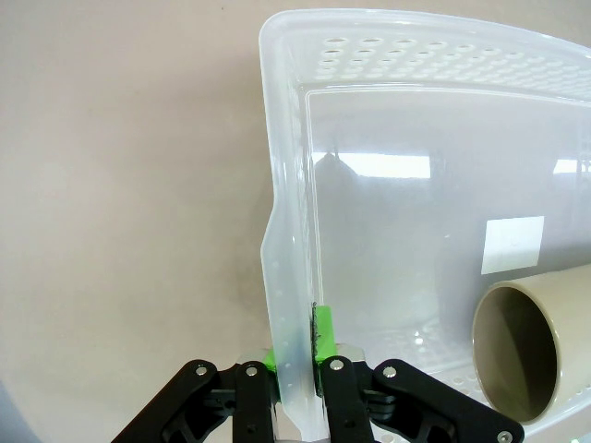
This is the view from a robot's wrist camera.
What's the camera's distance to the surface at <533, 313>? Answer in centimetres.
18.0
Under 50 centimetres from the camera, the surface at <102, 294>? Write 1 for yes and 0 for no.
1
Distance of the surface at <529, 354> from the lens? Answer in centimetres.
17.1
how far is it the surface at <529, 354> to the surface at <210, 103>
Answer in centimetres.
25.3
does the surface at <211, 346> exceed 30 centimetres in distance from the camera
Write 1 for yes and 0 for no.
0
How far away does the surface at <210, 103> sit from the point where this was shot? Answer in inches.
6.8
